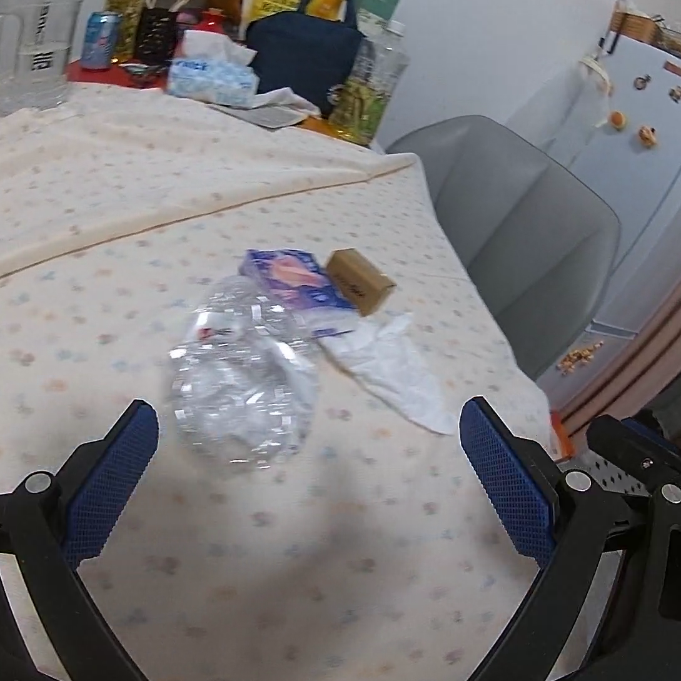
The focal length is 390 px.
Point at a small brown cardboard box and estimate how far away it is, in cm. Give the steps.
Location: (361, 281)
Endpoints: (329, 257), (383, 303)
Span in pixels = sqrt((383 - 329)**2 + (303 - 257)**2) = 71 px
Real span ~ 5.0 cm
Depth = focal length * real span / span in pixels = 390 * 5.0 / 71 = 27.5 cm
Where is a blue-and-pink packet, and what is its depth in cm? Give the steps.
Location: (295, 286)
Endpoints: (260, 250), (353, 329)
Span in pixels = sqrt((353 - 260)**2 + (329 - 250)**2) = 122 px
Real span ~ 8.0 cm
Depth = focal length * real span / span in pixels = 390 * 8.0 / 122 = 25.6 cm
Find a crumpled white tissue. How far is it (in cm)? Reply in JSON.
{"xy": [392, 368], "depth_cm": 23.0}
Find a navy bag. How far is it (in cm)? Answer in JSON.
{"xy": [307, 55], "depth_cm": 58.7}
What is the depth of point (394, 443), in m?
0.21
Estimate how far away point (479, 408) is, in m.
0.10
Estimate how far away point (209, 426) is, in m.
0.14
